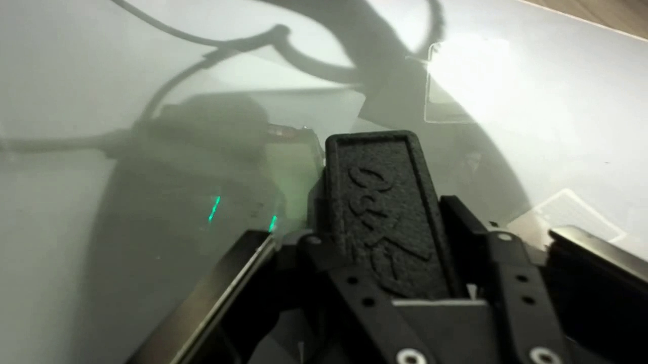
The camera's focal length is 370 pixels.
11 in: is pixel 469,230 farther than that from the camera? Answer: no
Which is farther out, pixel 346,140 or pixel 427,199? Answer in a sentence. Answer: In terms of distance to the camera, between pixel 346,140 and pixel 427,199 the larger belongs to pixel 346,140.
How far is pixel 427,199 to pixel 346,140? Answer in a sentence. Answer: From pixel 427,199 to pixel 346,140 it is 2.0 in.
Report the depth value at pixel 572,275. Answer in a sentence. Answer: The image puts pixel 572,275 at a depth of 4.4 in.
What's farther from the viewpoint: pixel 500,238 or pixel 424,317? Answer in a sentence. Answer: Of pixel 500,238 and pixel 424,317, the one sitting further away is pixel 500,238.
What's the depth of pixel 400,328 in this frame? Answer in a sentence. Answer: Pixel 400,328 appears at a camera distance of 3.0 in.
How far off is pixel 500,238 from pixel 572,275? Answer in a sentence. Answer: The distance separating pixel 572,275 and pixel 500,238 is roughly 0.9 in.
